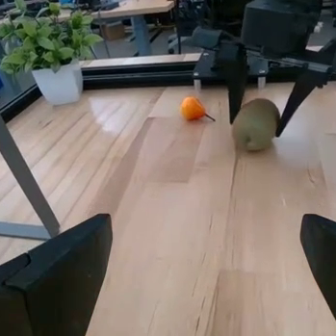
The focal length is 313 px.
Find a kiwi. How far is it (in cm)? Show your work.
Location: (257, 123)
Opposite edges: (256, 98), (256, 150)
Apparent span = 150 − 98 = 52 px
Actual span ≈ 6.0 cm
Distance = focal length × actual span / apparent span = 313 × 6.0 / 52 = 36.1 cm
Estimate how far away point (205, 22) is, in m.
0.51
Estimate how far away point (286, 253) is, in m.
0.25
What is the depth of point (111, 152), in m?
0.41
